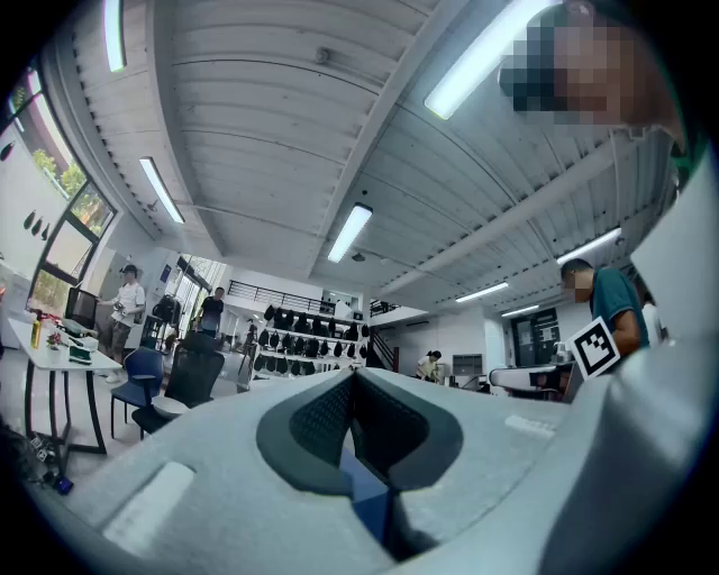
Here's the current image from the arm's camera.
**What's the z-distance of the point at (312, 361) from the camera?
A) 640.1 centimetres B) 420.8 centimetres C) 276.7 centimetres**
C

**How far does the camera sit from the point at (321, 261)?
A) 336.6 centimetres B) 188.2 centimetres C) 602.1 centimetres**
A

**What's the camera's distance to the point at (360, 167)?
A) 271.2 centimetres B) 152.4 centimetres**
B

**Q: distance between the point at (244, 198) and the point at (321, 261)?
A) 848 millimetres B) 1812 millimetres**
B

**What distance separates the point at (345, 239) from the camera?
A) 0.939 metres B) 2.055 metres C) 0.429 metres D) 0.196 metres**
B

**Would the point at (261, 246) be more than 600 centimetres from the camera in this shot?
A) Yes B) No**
B

